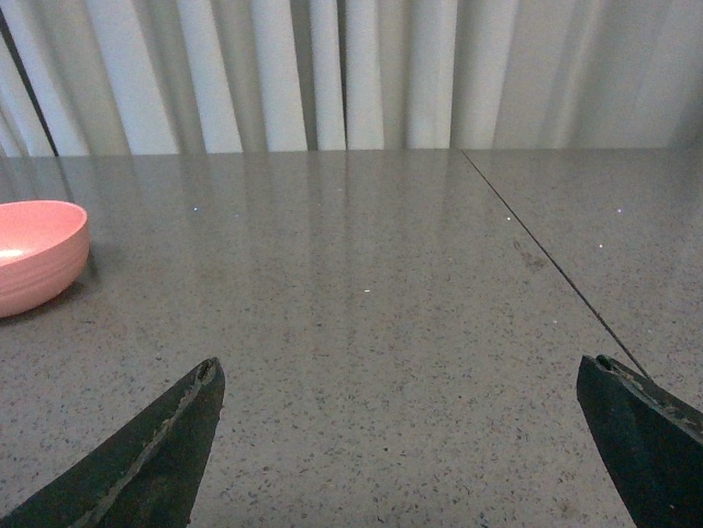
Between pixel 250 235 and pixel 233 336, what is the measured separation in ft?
0.55

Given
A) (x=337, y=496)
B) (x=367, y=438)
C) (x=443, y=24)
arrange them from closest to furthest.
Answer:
(x=337, y=496), (x=367, y=438), (x=443, y=24)

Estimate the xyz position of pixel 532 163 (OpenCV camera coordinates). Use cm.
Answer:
(27.1, -15.9, 65.6)

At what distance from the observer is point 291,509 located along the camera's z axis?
0.20 meters

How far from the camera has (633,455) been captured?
0.08 m

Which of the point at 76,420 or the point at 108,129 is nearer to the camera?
the point at 76,420

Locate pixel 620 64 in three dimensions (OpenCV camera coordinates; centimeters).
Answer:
(42.7, -32.7, 69.0)

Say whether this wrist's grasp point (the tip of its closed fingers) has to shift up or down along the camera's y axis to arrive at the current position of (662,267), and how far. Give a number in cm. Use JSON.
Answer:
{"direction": "up", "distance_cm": 2.4}

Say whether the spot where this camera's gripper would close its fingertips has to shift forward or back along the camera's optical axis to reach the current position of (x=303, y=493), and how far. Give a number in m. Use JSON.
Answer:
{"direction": "forward", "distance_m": 0.110}

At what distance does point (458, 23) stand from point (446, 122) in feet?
0.48

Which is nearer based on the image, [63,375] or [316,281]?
[63,375]

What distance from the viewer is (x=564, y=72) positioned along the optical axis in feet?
2.30

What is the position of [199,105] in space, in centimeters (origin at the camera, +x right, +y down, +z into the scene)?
(-24.6, -26.4, 70.1)

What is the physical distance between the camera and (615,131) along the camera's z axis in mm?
743

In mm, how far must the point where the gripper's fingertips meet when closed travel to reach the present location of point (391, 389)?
175

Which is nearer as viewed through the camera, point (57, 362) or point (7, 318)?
point (57, 362)

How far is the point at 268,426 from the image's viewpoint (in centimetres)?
24.5

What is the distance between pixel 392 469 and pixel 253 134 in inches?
25.37

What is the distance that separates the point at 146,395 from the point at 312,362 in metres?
0.10

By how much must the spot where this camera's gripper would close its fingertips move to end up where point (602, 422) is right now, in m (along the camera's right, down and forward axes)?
(0.045, 0.010, -0.009)

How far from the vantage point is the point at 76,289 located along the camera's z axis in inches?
14.68

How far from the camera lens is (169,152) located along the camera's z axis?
2.430ft

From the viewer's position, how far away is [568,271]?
0.39m

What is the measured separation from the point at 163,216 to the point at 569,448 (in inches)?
18.39

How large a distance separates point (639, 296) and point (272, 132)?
1.884ft

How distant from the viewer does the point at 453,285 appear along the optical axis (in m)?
0.37

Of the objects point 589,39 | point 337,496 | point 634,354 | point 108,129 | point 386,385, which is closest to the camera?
point 337,496
